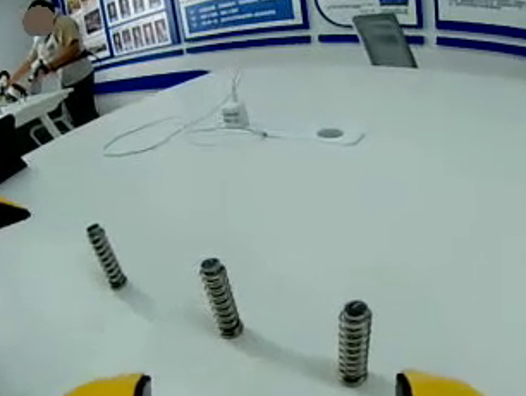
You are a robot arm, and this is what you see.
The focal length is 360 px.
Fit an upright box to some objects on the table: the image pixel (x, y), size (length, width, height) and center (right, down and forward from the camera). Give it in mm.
metal spring: [354, 319]; [15, 9, 57]; [46, 77, 168] mm
metal spring: [214, 276]; [14, 7, 57]; [-24, 64, 212] mm

